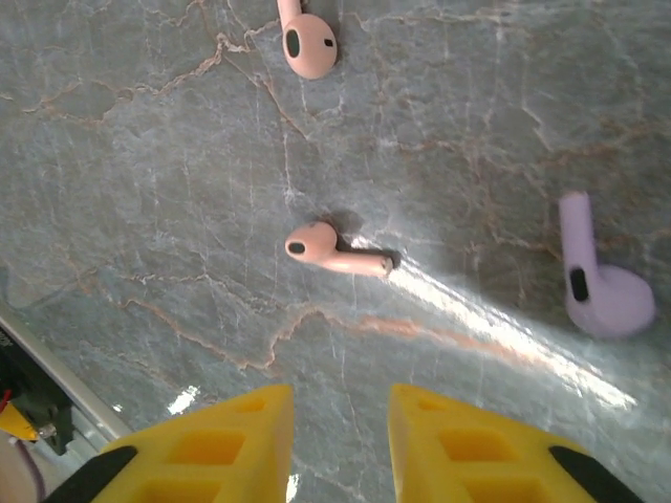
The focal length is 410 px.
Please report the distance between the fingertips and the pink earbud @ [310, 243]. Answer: 47 millimeters
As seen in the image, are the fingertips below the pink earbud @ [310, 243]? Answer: yes
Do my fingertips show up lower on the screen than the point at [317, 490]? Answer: no
